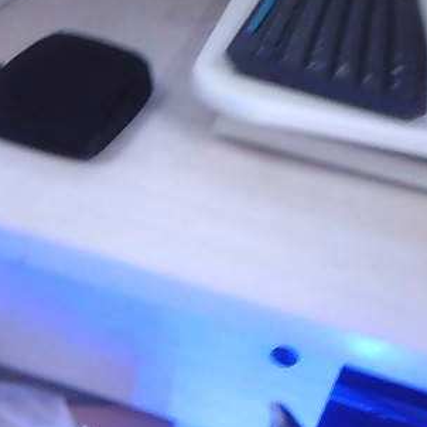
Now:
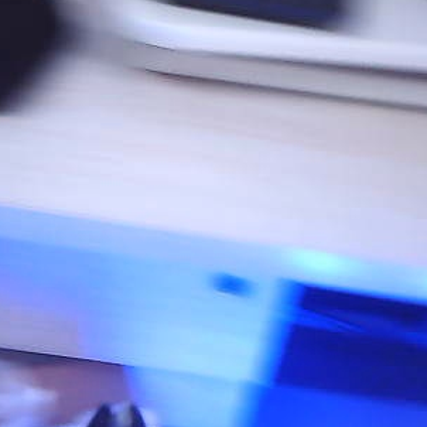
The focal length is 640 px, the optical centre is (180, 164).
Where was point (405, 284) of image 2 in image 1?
out of view
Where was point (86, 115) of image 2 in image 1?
[160, 172]
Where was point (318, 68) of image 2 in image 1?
[388, 155]
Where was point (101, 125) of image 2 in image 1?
[173, 183]
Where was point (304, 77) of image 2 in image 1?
[373, 161]
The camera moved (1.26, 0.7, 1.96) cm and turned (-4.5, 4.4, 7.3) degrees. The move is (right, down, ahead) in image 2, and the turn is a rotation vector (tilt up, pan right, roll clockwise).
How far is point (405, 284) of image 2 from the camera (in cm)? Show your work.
Same point in image 1: out of view, so can't triangulate
Estimated depth ≈ 34.3 cm
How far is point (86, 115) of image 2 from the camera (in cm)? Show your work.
Same point in image 1: (160, 172)
Lens distortion: small
Without the rotation = (160, 172) rotated by (4.5, -4.4, -7.3) degrees = (109, 127)
Disparity in x = 109 − 86 = 23 px
Pixels from centre = 109 − 180 = -71 px
Depth = (focal length × move right − pixels from centre × move ahead) ÷ disparity = (640 × 1.26 − (-71) × 1.96) ÷ 23 = (806.4 − (-139.16)) ÷ 23 = 945.56 ÷ 23 = 41.1 cm
